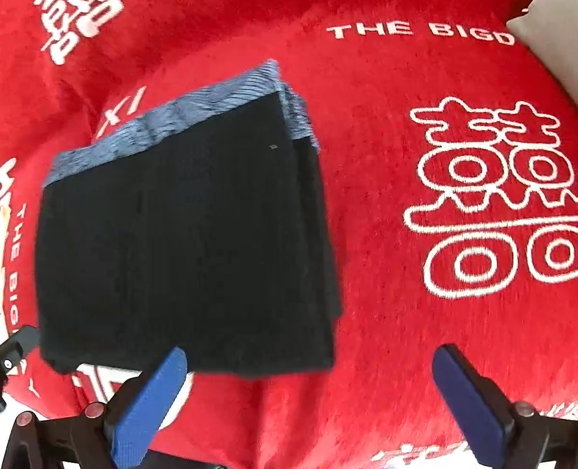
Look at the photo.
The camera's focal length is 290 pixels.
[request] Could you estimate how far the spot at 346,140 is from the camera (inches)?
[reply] 9.1 inches.
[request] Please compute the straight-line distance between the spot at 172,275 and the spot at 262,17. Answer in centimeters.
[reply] 32.8 centimeters.
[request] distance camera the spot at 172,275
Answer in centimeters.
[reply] 16.5 centimeters.
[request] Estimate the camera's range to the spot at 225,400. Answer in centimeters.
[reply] 21.3 centimeters.
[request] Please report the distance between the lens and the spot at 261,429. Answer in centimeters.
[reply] 19.8 centimeters.
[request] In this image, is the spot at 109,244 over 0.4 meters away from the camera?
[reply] No.
